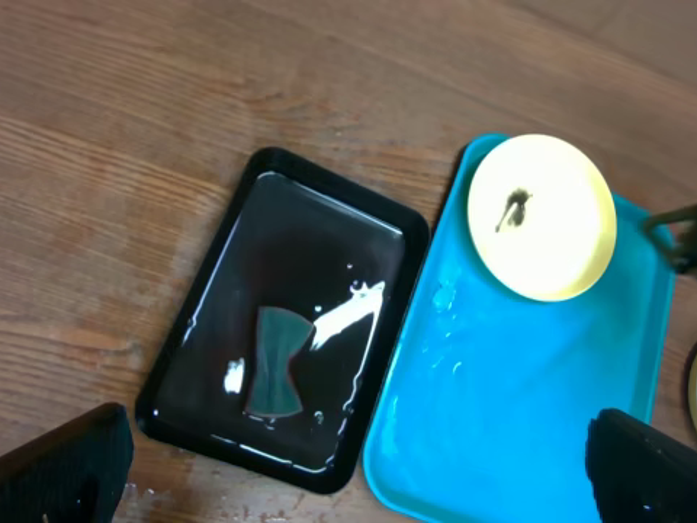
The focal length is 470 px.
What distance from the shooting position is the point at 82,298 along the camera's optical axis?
0.406 m

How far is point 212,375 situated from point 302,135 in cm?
25.3

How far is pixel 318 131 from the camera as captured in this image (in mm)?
497

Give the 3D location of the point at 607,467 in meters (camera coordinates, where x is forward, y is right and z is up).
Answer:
(0.087, 0.049, -0.039)

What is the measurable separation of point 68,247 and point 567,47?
630mm

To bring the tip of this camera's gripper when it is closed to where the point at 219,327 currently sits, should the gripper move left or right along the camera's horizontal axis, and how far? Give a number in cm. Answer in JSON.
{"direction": "left", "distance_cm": 11.7}

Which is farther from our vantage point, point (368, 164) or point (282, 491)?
point (368, 164)

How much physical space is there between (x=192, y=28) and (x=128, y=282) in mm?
268

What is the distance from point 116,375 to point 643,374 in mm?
550

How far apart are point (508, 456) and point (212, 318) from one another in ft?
1.060

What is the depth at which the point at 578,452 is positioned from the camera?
1.613ft

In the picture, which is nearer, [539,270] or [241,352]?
[241,352]

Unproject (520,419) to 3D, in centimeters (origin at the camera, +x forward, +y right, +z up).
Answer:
(48.3, 17.9, -16.4)

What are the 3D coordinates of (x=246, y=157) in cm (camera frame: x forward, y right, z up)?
(47.0, -10.1, 10.3)

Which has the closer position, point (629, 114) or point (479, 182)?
point (479, 182)

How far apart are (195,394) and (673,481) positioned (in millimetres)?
395

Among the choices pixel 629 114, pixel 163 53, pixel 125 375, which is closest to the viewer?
pixel 125 375

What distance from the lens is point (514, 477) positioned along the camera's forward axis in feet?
1.537

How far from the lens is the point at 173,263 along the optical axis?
1.417 ft

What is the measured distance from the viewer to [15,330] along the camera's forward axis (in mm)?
390

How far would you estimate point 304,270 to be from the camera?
0.457 meters

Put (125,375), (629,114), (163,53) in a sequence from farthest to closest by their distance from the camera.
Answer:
(629,114)
(163,53)
(125,375)

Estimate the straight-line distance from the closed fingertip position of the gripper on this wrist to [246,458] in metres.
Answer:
0.357

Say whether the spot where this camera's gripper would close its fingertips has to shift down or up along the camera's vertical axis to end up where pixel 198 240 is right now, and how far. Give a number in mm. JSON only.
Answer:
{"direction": "up", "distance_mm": 53}

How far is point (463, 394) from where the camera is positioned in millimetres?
473

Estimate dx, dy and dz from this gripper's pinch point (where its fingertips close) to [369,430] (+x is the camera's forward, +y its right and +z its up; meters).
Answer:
(0.339, 0.018, -0.122)

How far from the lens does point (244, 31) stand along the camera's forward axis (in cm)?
50.0
